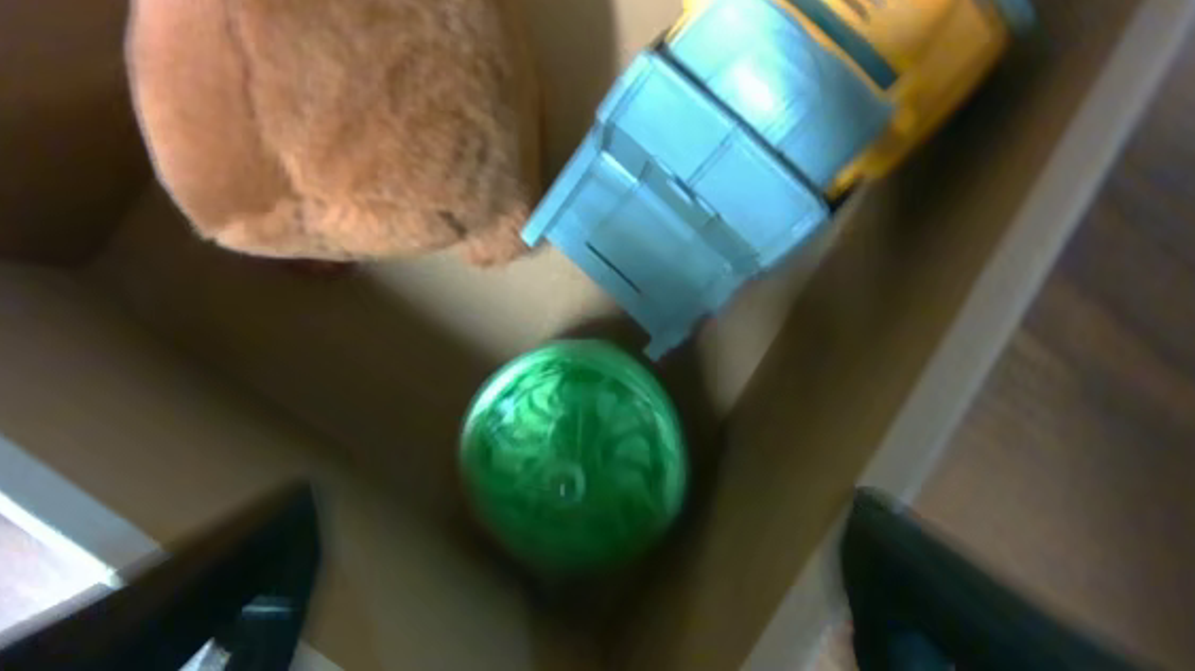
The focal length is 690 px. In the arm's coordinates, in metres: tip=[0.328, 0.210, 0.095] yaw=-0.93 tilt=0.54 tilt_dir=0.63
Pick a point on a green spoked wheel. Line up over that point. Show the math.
Green spoked wheel: at (574, 470)
Spot straight below the gripper: (574, 470)
Offset right in the picture: about 0.000 m
Offset up in the picture: about 0.000 m
Picture right, in the arm's axes = (cos(yaw), sin(yaw)) = (cos(-0.93), sin(-0.93)) = (0.598, -0.802)
Picture up, in the arm's axes = (-sin(yaw), cos(yaw)) = (0.802, 0.598)
Move = offset right * picture right + offset up * picture up = 0.000 * (0.598, -0.802) + 0.000 * (0.802, 0.598) = (0.000, 0.000) m
Target = tip + move = (0.328, 0.210) + (0.000, 0.000) = (0.328, 0.210) m
Length of the move = sqrt(0.000^2 + 0.000^2) = 0.000 m
Lined up to begin with (within 0.02 m)? 0.000 < 0.02, so yes
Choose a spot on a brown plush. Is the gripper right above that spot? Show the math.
Brown plush: at (334, 73)
Spot straight below the gripper: (574, 470)
Offset right in the picture: about -0.044 m
Offset up in the picture: about 0.076 m
Picture right, in the arm's axes = (cos(yaw), sin(yaw)) = (cos(-0.93), sin(-0.93)) = (0.598, -0.802)
Picture up, in the arm's axes = (-sin(yaw), cos(yaw)) = (0.802, 0.598)
Move = offset right * picture right + offset up * picture up = -0.044 * (0.598, -0.802) + 0.076 * (0.802, 0.598) = (0.035, 0.081) m
Target = tip + move = (0.328, 0.210) + (0.035, 0.081) = (0.363, 0.291) m
Length of the move = sqrt(0.035^2 + 0.081^2) = 0.088 m
Lined up (within 0.02 m)? 0.088 >= 0.02, so no
